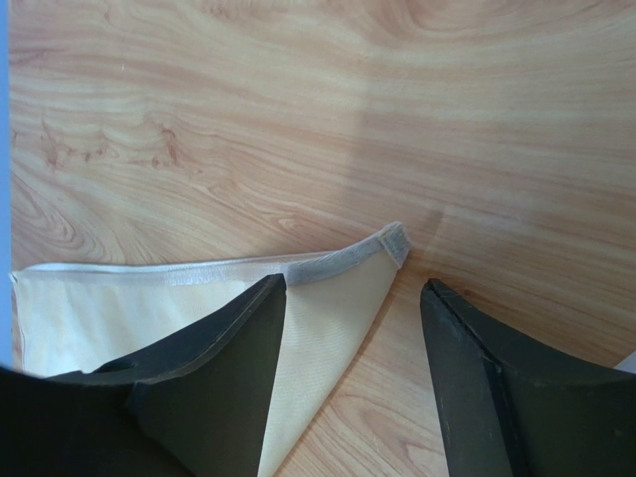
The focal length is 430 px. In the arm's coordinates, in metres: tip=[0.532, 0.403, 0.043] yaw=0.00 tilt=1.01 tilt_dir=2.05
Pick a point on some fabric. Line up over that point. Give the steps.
Fabric: at (98, 310)
Spot straight below the gripper: (377, 281)
Error right in the picture ≈ -0.256 m
Error up in the picture ≈ -0.042 m
Picture right, in the arm's axes = (cos(yaw), sin(yaw)) = (cos(0.00), sin(0.00)) = (1.000, 0.000)
Picture up, in the arm's axes = (-sin(yaw), cos(yaw)) = (0.000, 1.000)
Move = error right * picture right + error up * picture up = -0.256 * (1.000, 0.000) + (-0.042) * (0.000, 1.000) = (-0.256, -0.042) m
Goal = tip + move = (0.532, 0.403) + (-0.256, -0.042) = (0.276, 0.361) m
Length of the move = sqrt((-0.256)^2 + (-0.042)^2) = 0.259 m
Lined up before the move (within 0.02 m)? 0.259 >= 0.02, so no
